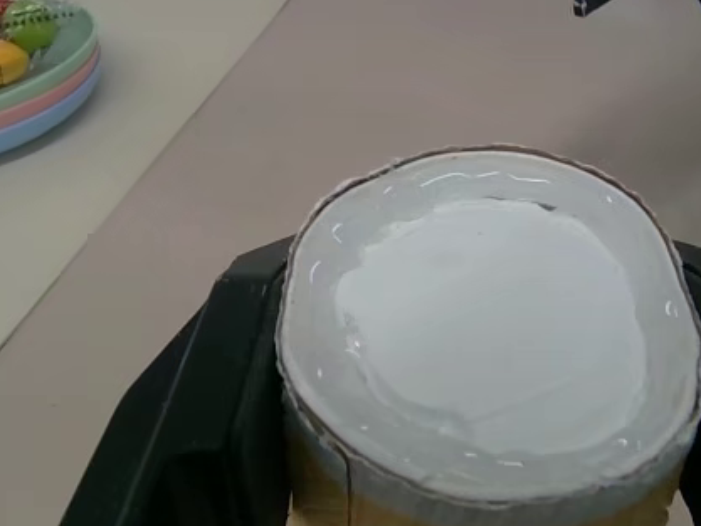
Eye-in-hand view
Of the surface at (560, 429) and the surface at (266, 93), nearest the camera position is the surface at (560, 429).
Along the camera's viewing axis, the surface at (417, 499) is 6.1 centimeters out.
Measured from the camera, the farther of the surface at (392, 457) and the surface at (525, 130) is the surface at (525, 130).
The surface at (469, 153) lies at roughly 8.5 centimeters from the camera.
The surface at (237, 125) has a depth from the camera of 43.6 centimeters.
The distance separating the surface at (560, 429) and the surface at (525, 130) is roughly 37.3 centimeters.
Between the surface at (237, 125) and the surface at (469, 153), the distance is 36.9 centimeters.
